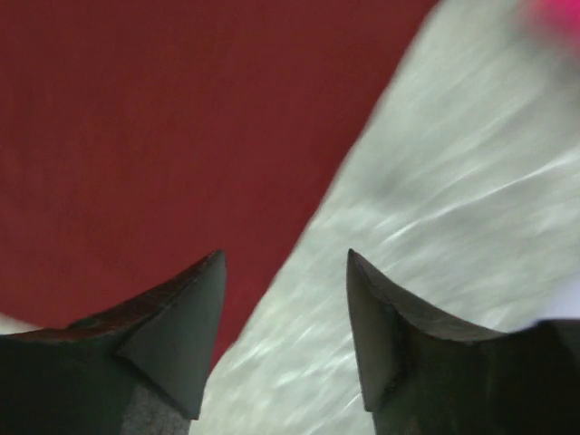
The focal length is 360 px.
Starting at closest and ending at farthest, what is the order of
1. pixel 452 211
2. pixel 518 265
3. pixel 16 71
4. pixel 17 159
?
pixel 16 71 → pixel 17 159 → pixel 452 211 → pixel 518 265

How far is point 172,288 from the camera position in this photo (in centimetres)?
10.1

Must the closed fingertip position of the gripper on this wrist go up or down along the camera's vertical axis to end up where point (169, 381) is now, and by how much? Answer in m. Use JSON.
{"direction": "down", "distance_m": 0.022}

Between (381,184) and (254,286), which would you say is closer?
(381,184)

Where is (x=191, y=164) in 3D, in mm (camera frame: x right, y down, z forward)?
(-74, -36, 249)

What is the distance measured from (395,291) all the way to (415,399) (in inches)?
1.49

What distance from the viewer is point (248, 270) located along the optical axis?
28.8cm

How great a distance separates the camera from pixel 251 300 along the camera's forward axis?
30.1 cm

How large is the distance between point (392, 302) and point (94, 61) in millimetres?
225

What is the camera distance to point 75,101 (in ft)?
0.727

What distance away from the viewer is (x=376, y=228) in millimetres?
284

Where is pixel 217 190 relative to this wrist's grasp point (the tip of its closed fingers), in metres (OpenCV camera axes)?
(-0.053, -0.037, 0.110)

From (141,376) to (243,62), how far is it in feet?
0.662

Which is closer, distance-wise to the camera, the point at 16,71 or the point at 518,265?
the point at 16,71

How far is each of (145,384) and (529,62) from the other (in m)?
0.291

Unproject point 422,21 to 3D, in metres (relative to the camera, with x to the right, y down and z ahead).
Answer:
(0.080, -0.124, 0.225)

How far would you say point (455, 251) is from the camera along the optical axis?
0.299m

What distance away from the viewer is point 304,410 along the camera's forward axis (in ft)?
1.189

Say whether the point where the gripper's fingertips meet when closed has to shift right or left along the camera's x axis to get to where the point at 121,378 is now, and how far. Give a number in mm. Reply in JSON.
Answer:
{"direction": "left", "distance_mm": 26}

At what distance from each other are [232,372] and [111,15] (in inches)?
11.66

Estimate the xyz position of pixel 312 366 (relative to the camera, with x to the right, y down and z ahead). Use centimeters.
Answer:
(1.4, 14.4, 33.8)

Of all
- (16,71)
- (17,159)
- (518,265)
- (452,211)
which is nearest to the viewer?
(16,71)

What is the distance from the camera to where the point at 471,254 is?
11.89 inches

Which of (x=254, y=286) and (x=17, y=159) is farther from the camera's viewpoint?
(x=254, y=286)

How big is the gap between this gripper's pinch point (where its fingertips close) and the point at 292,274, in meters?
0.148

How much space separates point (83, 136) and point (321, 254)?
189mm

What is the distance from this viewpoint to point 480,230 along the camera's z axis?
29.3 centimetres
